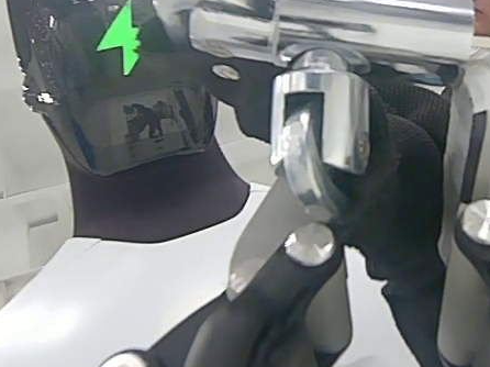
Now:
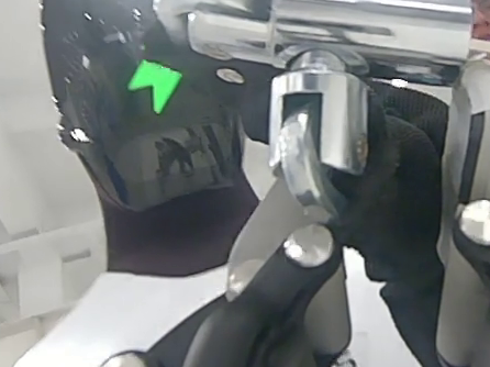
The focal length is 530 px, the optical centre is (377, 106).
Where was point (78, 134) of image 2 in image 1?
[44, 97]
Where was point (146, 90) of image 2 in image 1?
[115, 51]
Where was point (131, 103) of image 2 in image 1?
[99, 65]
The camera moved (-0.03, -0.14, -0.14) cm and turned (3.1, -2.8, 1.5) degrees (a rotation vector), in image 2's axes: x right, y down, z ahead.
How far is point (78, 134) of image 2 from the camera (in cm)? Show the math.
In image 1: (44, 97)
Lens distortion: too large to triangulate
Depth ≈ 40.6 cm
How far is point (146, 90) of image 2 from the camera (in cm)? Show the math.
In image 1: (115, 51)
Lens distortion: too large to triangulate
Depth ≈ 40.5 cm
